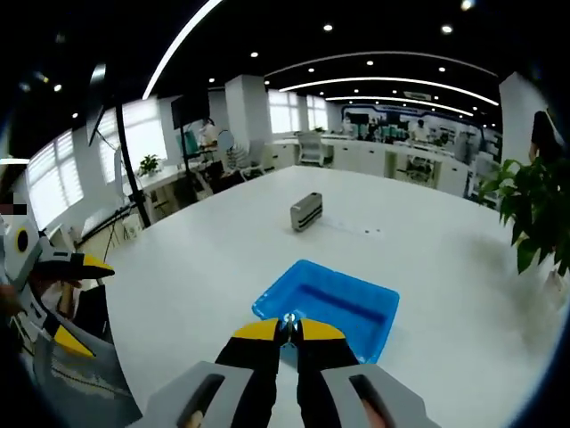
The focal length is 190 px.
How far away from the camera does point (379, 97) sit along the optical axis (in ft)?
14.393

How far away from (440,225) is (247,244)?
561 millimetres

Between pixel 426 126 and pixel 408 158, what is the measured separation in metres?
1.404

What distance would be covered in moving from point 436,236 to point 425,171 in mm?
4099

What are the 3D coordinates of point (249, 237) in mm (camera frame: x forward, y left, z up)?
(469, 94, -24)

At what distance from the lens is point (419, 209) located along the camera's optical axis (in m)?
0.526

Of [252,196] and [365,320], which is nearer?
[365,320]

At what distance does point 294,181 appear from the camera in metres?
0.868

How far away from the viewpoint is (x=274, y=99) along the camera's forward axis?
491.1 cm

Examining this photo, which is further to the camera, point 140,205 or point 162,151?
point 162,151

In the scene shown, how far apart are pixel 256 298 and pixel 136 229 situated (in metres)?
0.527

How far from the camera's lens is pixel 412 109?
3843 millimetres

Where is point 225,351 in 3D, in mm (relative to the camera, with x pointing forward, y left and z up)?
(66, 27, -54)

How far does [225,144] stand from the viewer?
193.2 centimetres

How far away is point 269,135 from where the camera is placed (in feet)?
14.353

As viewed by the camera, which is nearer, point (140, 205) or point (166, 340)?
point (166, 340)

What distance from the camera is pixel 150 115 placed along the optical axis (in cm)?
287.7
